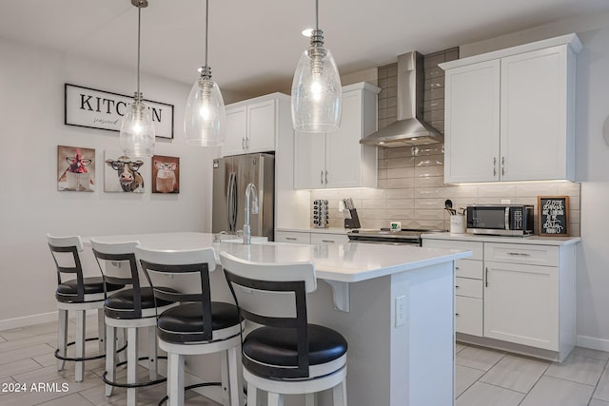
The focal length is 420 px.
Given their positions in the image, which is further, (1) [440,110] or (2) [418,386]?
(1) [440,110]

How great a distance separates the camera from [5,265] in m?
3.98

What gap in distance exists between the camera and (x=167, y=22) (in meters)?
3.64

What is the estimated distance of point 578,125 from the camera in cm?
353

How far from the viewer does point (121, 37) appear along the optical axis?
13.0 feet

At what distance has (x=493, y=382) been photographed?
2.77 m

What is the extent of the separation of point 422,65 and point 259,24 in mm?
1781

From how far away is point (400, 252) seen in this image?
215 cm

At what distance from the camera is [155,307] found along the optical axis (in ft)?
7.52

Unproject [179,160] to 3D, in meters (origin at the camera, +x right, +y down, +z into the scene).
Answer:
(-1.58, -0.54, 5.31)

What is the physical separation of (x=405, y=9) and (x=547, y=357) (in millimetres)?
2910

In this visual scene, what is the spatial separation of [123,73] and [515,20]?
405 cm

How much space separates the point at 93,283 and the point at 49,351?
42.1 inches

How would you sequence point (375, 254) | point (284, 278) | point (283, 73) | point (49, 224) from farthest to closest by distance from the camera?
point (283, 73)
point (49, 224)
point (375, 254)
point (284, 278)

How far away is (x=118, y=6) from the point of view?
11.0 ft

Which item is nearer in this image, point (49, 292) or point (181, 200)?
point (49, 292)

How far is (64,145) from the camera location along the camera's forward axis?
171 inches

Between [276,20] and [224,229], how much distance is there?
8.11 ft

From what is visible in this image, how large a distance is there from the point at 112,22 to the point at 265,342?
332 cm

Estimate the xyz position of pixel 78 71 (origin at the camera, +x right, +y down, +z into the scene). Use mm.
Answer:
(-2394, -1391, 4461)

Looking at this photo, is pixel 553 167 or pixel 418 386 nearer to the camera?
pixel 418 386

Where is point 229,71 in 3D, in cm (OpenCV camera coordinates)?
(-89, -156, 500)

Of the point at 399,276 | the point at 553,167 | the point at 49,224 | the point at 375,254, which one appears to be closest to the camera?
the point at 399,276
